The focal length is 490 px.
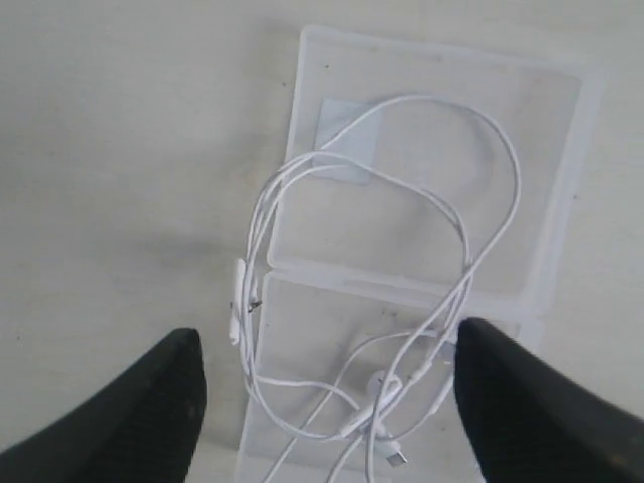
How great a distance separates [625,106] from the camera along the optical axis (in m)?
0.188

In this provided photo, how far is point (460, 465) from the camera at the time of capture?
0.271 feet

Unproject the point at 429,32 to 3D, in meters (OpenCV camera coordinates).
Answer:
(0.041, -0.072, 0.190)

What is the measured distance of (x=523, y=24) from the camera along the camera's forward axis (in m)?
0.187

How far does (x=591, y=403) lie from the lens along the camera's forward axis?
79mm

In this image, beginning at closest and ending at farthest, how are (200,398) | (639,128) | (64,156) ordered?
(200,398) < (639,128) < (64,156)

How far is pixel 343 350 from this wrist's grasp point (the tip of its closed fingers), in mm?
96

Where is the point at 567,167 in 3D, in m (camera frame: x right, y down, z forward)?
(0.095, -0.021, 0.193)

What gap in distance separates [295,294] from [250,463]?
8.4 cm

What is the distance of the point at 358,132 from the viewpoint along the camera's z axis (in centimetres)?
19.8

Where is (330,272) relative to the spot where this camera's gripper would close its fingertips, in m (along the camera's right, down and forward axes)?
(0.003, -0.013, 0.088)

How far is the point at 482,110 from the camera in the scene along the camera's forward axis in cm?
19.3

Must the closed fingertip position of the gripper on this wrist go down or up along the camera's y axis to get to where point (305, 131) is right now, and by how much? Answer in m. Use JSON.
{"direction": "up", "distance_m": 0.070}

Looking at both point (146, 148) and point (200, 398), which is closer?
point (200, 398)

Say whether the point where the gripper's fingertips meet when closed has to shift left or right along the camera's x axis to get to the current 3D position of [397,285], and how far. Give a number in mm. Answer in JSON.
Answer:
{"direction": "right", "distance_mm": 31}

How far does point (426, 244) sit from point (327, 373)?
0.232 feet

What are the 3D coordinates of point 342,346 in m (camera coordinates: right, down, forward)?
(0.009, 0.053, 0.213)

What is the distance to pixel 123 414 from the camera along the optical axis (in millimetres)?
78

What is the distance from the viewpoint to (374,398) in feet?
0.706

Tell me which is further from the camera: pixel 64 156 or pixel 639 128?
pixel 64 156

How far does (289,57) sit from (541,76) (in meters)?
0.097

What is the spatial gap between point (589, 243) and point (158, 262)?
0.178 m

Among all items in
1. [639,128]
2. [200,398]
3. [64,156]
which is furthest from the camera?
[64,156]

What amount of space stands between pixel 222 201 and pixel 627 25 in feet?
0.552

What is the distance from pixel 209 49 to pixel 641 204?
18.0 centimetres

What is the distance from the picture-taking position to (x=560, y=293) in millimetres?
202

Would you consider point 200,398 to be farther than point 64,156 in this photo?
No
